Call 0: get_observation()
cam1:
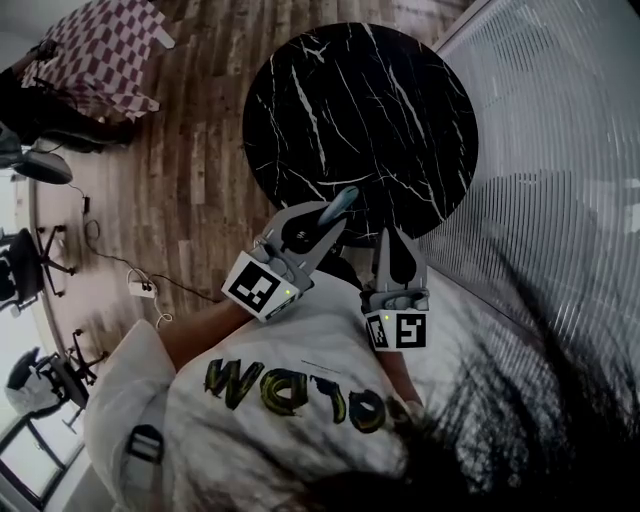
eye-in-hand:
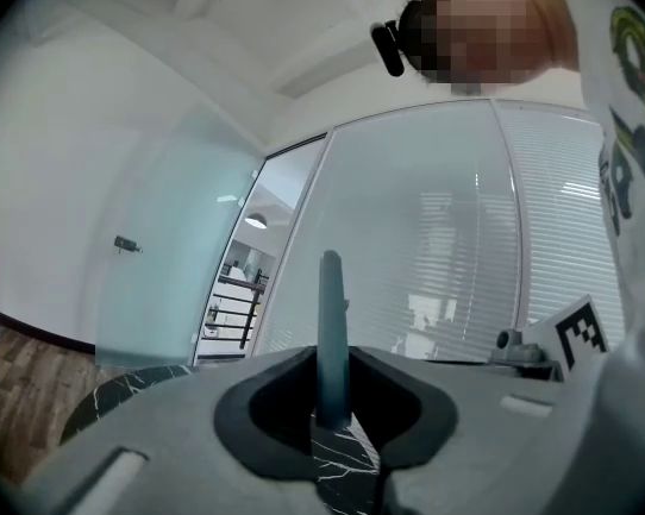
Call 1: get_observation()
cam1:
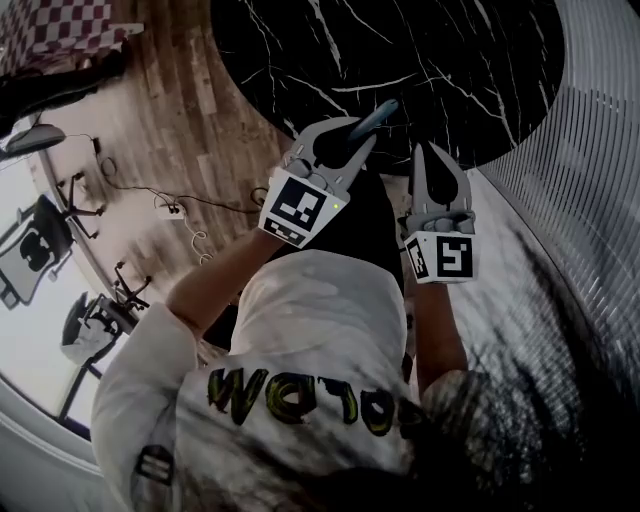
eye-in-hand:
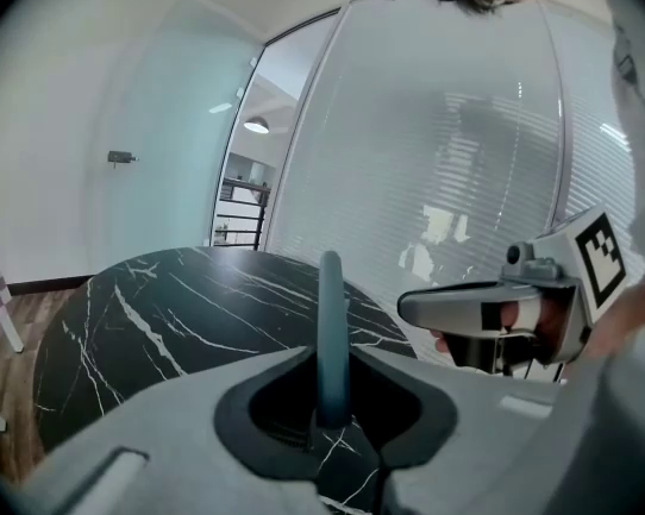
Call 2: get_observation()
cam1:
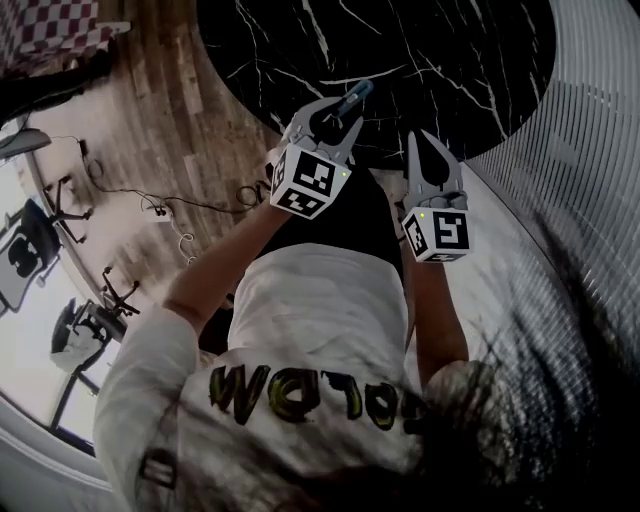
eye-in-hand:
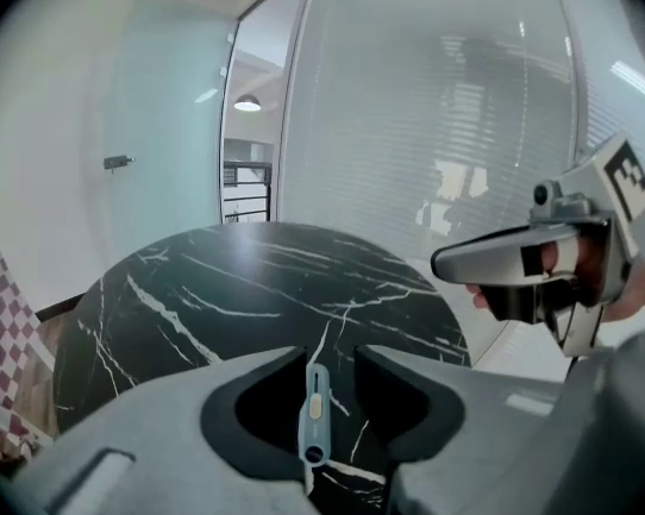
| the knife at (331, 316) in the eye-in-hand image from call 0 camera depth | 4.0 inches |
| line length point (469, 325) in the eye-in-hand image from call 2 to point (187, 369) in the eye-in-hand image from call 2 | 26.9 inches |
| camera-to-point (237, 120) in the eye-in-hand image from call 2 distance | 112.9 inches |
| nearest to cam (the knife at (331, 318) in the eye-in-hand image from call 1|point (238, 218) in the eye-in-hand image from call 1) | The knife at (331, 318) in the eye-in-hand image from call 1 |
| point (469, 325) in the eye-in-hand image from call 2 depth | 17.3 inches |
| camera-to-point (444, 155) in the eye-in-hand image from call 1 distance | 18.0 inches |
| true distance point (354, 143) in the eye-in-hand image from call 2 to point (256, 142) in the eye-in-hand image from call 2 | 140.8 inches |
